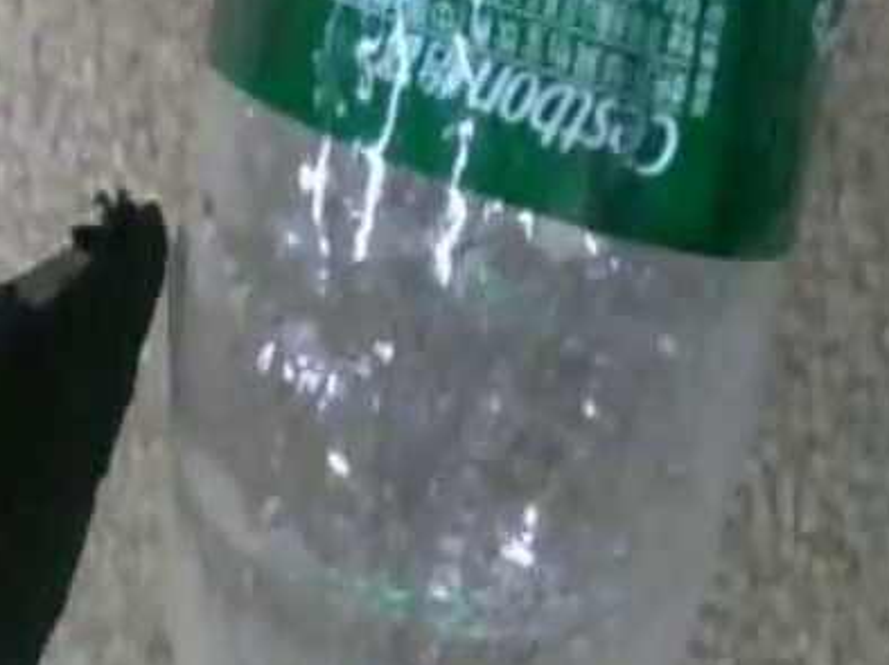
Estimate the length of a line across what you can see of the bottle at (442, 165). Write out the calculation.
Physical size ≈ 5.5 cm
Edge pixels: (201, 122), (794, 229)
Size in the image = √((794 - 201)² + (229 - 122)²) = 603 px
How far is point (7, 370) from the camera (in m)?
0.094
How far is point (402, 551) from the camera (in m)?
0.097
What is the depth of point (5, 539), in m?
0.093
